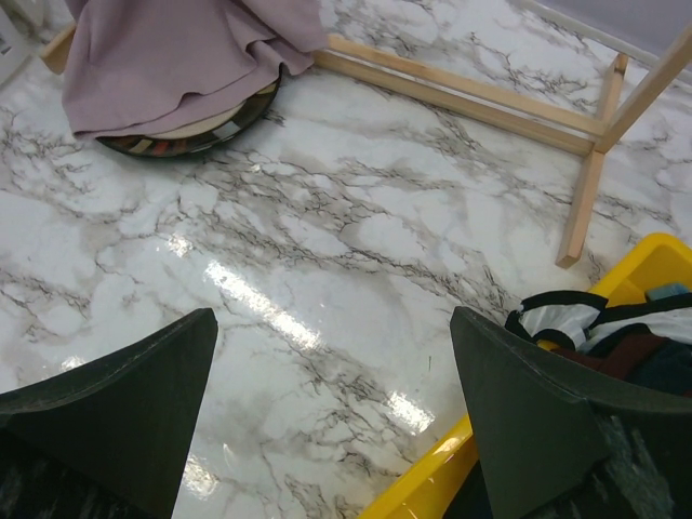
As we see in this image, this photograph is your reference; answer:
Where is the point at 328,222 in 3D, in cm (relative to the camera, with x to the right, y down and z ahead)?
(-2.0, -3.9, 41.3)

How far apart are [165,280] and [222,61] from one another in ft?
0.852

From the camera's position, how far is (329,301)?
1.256 ft

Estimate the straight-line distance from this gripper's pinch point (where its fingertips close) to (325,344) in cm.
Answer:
22.6

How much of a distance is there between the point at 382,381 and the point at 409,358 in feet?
0.099

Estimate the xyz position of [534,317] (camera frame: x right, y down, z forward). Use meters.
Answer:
(0.140, 0.042, 0.319)

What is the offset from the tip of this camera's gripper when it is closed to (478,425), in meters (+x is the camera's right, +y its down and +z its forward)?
(0.043, 0.027, -0.029)

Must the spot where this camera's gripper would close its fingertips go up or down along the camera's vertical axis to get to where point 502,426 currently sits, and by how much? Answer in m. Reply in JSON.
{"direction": "down", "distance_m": 0.020}

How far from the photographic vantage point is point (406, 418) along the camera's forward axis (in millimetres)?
345

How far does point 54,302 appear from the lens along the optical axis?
38.2 cm

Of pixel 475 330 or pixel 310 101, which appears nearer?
pixel 475 330

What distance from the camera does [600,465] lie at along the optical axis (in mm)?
62

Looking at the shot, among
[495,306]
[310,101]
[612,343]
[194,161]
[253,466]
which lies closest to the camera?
[612,343]

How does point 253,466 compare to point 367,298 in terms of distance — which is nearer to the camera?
point 253,466

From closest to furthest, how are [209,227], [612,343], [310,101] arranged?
[612,343], [209,227], [310,101]

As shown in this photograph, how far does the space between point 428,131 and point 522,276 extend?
18.2 centimetres

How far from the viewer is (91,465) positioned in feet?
0.255

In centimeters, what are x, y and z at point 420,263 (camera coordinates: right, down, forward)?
(6.6, 0.1, 39.7)

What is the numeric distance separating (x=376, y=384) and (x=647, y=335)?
201 mm

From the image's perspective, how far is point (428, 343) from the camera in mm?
369

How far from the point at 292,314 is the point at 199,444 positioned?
129 millimetres

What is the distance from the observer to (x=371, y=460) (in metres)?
0.333

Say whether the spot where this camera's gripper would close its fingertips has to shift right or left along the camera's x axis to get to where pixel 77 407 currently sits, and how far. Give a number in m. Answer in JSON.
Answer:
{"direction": "left", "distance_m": 0.041}

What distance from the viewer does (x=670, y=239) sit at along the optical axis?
33.8cm

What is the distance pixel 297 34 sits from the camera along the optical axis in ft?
1.447

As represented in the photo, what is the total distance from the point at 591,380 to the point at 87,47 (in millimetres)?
536

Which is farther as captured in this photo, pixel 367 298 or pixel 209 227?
pixel 209 227
